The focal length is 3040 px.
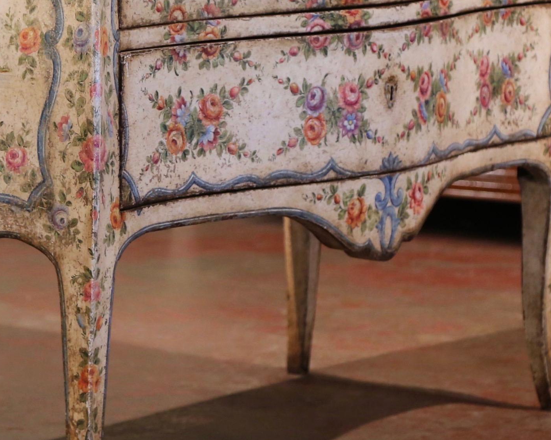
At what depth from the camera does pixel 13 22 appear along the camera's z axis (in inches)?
143

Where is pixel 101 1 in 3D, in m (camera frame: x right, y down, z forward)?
(-0.20, -0.26, 3.56)

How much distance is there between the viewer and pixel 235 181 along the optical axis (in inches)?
153

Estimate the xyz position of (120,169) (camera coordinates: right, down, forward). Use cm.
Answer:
(-19, -6, 366)

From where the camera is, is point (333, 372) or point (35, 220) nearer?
point (35, 220)

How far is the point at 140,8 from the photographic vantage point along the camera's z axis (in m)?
3.65

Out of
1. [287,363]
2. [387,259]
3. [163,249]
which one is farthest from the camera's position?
[163,249]

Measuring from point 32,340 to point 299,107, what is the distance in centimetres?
176

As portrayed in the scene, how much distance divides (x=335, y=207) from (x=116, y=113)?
0.56 meters

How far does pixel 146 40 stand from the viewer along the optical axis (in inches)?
144

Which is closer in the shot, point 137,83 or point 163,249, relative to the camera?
point 137,83

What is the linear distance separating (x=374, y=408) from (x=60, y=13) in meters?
1.55

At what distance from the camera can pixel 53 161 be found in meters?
3.63

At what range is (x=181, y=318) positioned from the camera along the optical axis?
5897 mm

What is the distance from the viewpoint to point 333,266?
6642 millimetres

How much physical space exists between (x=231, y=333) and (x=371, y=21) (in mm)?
1710

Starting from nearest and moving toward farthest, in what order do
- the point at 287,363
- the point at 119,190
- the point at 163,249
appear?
the point at 119,190 < the point at 287,363 < the point at 163,249

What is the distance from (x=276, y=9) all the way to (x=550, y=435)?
1112 millimetres

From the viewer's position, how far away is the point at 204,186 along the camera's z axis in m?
3.83

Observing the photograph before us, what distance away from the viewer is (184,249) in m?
6.96

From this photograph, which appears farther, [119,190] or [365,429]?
[365,429]

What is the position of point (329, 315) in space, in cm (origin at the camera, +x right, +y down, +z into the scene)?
(11, 19, 597)

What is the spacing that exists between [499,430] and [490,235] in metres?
2.49
